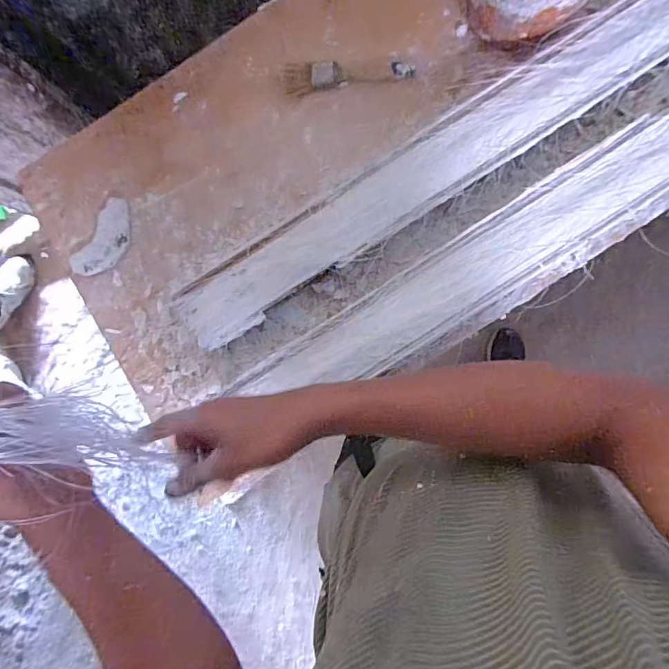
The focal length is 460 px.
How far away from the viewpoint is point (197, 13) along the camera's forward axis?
1186 millimetres

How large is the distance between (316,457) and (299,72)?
44.54 inches

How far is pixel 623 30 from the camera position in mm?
621

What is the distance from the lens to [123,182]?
28.39 inches

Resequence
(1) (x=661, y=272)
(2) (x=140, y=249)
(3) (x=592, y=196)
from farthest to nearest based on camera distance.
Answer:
(1) (x=661, y=272) > (2) (x=140, y=249) > (3) (x=592, y=196)

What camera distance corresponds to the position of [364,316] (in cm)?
62.9

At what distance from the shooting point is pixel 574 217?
607mm

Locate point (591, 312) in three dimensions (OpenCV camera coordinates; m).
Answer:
(0.827, -0.070, 1.488)

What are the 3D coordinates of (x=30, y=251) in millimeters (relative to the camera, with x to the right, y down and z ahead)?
(-1021, -278, 1556)

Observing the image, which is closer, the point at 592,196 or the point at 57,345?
the point at 592,196

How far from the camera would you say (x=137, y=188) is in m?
0.722

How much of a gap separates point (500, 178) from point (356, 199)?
0.659ft

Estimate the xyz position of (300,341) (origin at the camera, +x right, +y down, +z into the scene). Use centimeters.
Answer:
(-4.6, 0.9, 63.8)

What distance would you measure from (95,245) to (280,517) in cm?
110.4

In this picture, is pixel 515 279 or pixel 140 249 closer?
pixel 515 279

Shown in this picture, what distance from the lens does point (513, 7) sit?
1.939ft

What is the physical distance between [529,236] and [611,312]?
106.9cm

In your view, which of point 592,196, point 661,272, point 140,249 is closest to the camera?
point 592,196

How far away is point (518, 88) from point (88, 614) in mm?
745

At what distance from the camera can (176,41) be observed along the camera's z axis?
1.207 m

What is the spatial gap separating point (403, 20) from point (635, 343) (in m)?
1.235

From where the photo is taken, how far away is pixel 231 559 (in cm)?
150.4

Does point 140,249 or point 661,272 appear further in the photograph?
point 661,272
